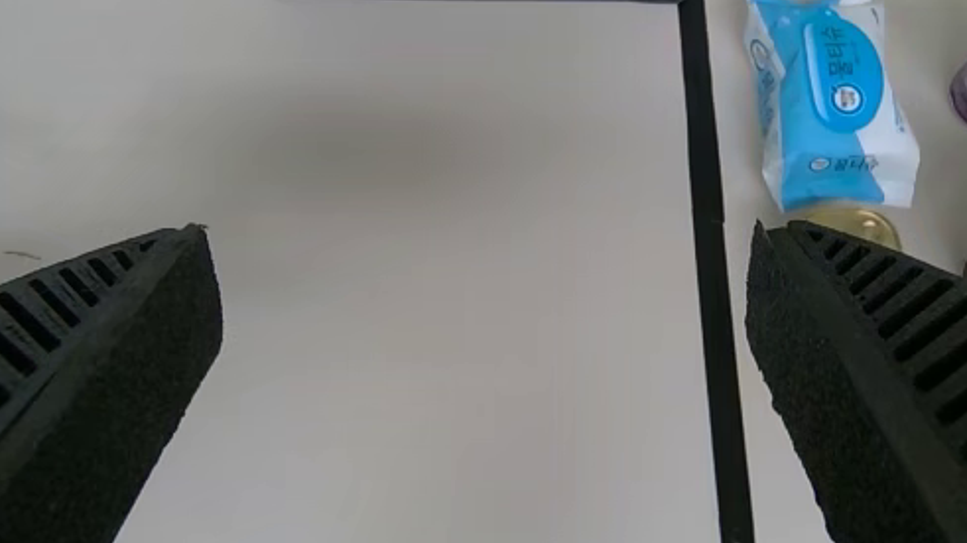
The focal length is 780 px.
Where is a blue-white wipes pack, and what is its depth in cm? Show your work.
Pixel: (838, 132)
Edge pixels: (758, 109), (891, 90)
Span in the image = sqrt((891 - 758)^2 + (109 - 90)^2) = 134 px
Physical span ≈ 7.7 cm
Distance = focal length * physical span / span in the image = 780 * 7.7 / 134 = 44.8 cm
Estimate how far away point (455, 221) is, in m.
0.47
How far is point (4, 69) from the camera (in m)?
0.51
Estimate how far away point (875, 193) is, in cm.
46.0
